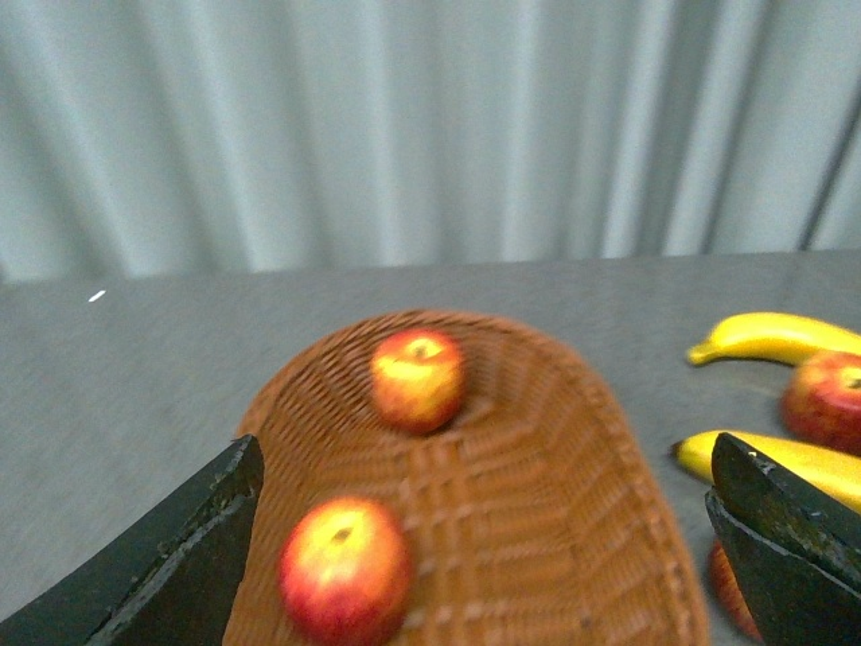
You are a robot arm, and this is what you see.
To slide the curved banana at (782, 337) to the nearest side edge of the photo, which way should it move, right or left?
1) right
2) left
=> 1)
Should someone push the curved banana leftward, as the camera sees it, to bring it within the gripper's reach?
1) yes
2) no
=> 1)
